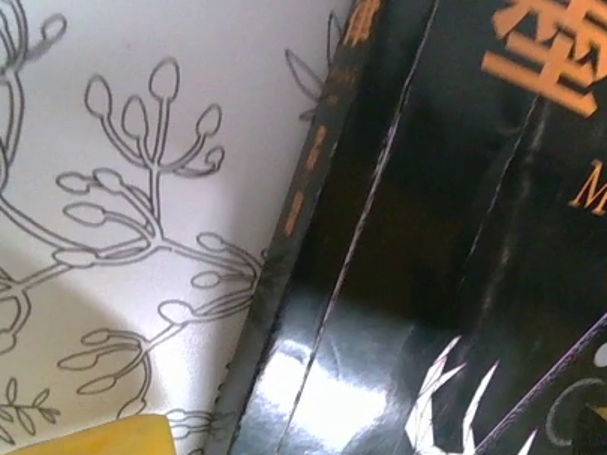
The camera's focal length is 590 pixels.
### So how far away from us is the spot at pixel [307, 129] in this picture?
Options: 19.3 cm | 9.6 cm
9.6 cm

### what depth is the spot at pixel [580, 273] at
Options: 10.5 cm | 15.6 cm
10.5 cm

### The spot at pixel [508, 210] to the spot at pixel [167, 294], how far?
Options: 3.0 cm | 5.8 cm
5.8 cm

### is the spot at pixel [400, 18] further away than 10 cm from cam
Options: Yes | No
No

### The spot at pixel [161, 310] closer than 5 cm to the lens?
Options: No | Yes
No

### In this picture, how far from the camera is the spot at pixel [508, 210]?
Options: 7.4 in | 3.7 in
3.7 in

